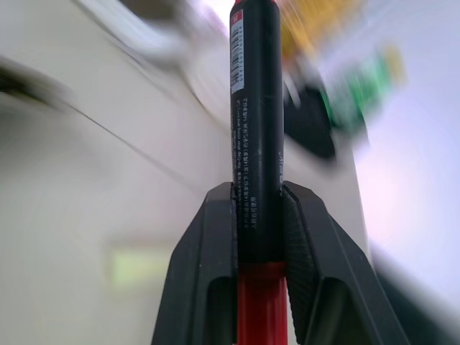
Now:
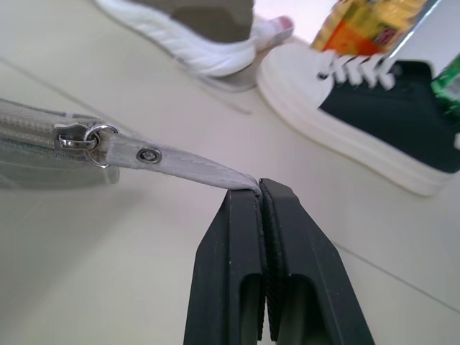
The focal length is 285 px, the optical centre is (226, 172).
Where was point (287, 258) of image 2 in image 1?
on the gripper
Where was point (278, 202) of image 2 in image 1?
on the gripper
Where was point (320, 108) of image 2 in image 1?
hidden
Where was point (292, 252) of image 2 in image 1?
on the gripper
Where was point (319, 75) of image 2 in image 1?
hidden
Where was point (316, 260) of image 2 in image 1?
on the gripper
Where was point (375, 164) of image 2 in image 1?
hidden
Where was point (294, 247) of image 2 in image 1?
on the gripper
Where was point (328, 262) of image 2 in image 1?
on the gripper
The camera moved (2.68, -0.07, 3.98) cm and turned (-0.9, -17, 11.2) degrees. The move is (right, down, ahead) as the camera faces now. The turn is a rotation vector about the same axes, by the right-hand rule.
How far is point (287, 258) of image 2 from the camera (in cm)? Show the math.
Same point in image 1: it moves with the camera, so can't triangulate
Estimated depth ≈ 6.1 cm
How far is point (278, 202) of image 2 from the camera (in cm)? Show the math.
Same point in image 1: it moves with the camera, so can't triangulate
Estimated depth ≈ 7.5 cm
